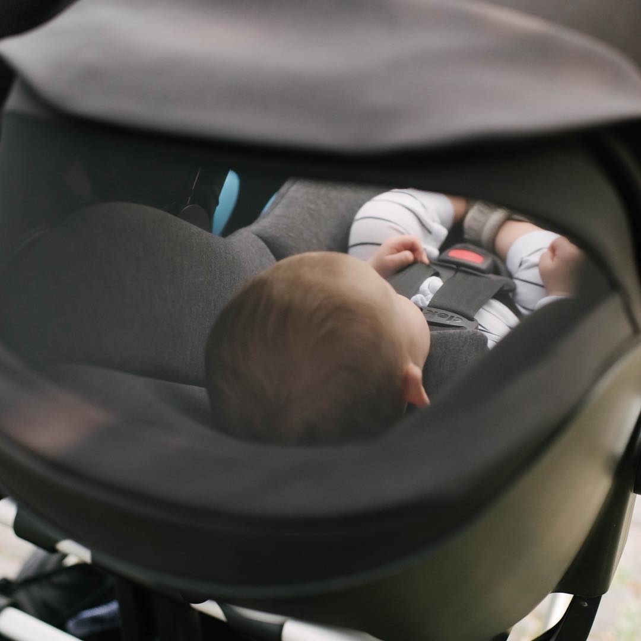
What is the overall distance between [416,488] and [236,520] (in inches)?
3.4

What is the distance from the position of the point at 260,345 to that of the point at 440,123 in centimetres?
25

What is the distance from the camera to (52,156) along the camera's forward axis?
48cm

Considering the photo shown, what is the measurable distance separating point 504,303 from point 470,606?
1.50 feet

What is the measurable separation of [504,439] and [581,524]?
21 cm

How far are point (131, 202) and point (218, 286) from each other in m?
0.15

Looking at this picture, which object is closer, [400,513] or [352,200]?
[400,513]

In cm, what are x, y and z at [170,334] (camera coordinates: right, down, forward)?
(-14, 1, 66)

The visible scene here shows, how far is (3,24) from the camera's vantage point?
2.34 feet

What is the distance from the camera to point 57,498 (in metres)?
0.39

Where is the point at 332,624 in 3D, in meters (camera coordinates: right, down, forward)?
(0.01, 0.20, 0.47)

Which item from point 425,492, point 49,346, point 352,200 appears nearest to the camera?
point 425,492

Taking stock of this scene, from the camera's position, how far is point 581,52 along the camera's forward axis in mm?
366

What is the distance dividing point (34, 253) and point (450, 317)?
481 mm

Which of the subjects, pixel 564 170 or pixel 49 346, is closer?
pixel 564 170

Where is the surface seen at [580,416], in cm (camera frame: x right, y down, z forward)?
(14, 5, 38)

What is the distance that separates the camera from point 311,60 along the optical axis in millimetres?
365

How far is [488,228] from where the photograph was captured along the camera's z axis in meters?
0.95

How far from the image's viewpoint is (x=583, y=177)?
0.38 m

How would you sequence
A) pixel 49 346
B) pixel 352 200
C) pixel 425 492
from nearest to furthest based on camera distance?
pixel 425 492
pixel 49 346
pixel 352 200

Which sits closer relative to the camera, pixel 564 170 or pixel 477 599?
pixel 564 170

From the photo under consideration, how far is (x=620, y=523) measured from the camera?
0.57 meters

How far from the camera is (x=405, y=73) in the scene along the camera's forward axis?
13.8 inches
